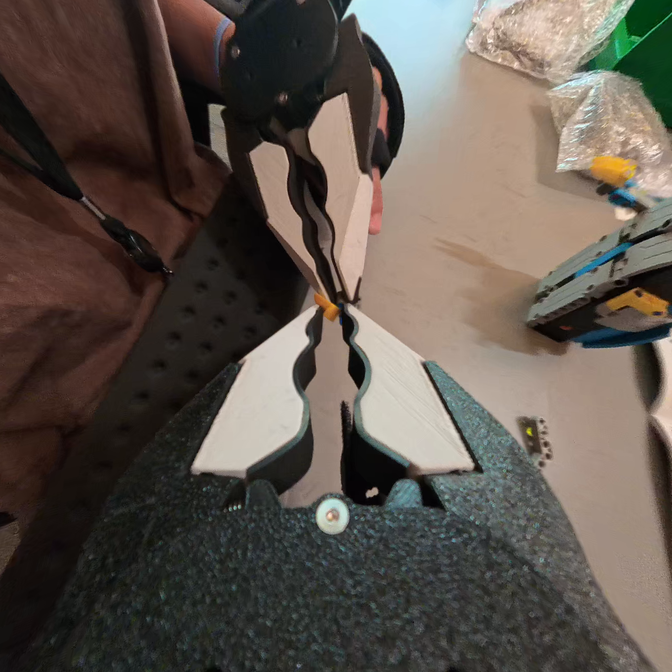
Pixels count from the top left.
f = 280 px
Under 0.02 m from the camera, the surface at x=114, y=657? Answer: No
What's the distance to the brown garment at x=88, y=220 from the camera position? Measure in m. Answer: About 0.200 m.
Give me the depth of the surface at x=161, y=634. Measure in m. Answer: Looks like 0.039 m.
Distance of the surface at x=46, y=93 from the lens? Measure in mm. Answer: I'd estimate 160 mm.
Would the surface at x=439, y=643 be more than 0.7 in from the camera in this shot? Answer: Yes
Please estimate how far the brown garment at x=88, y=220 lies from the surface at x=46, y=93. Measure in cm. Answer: Approximately 6.9 cm.
